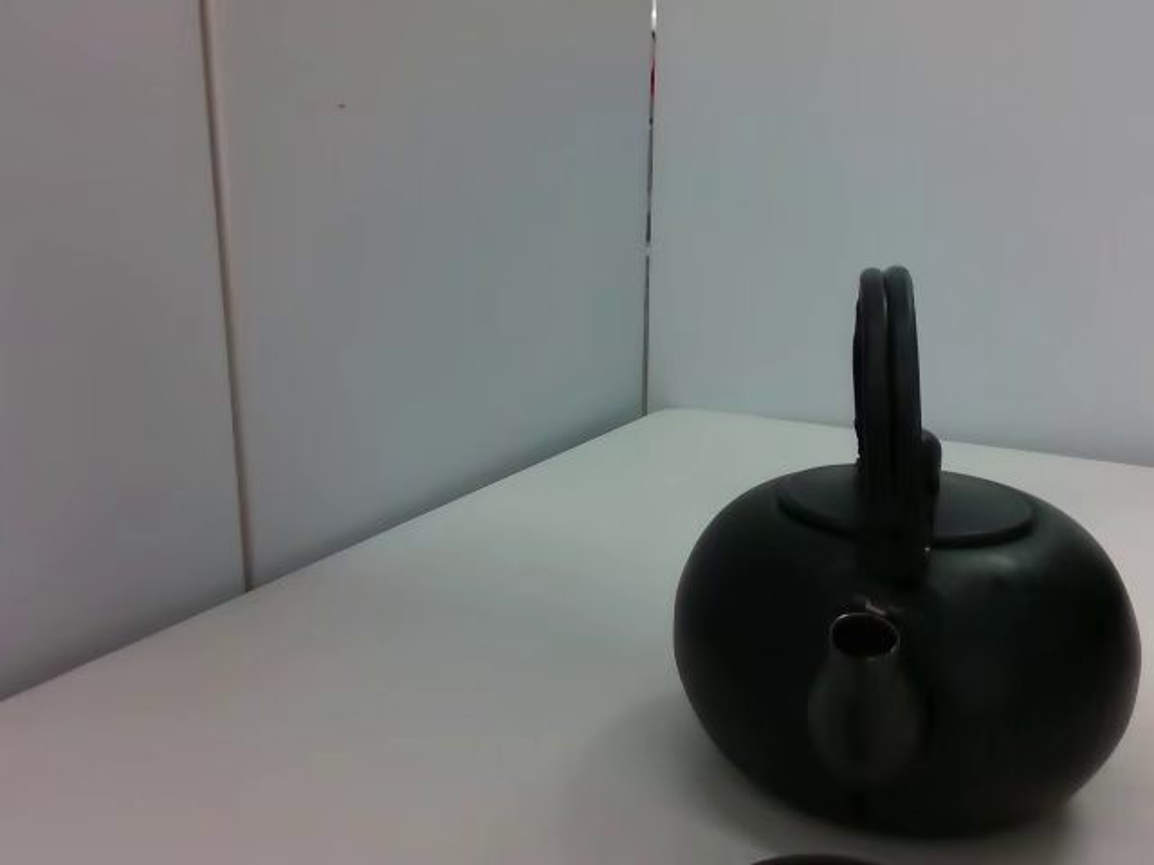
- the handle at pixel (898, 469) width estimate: 18 millimetres
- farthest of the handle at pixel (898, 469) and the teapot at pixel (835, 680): The handle
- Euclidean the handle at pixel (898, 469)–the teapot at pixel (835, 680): 65 millimetres
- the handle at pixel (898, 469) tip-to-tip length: 86 millimetres
